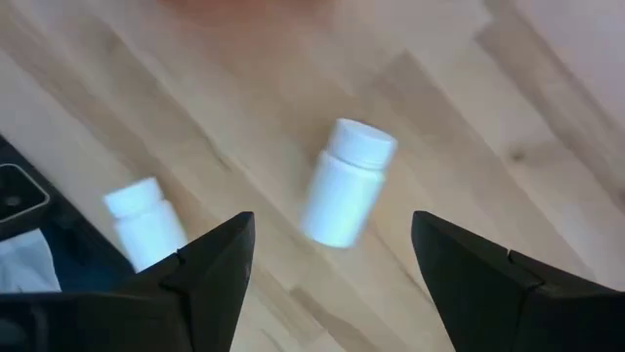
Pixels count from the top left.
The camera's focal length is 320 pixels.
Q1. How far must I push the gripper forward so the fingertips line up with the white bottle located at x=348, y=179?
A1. Approximately 2.7 inches.

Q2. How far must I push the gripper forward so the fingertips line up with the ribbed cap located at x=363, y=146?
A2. Approximately 2.8 inches.

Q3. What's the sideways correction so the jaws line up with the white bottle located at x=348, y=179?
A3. That's 0.4 inches right.

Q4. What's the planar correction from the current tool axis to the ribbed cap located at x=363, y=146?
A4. 0.7 inches right and 0.4 inches up.

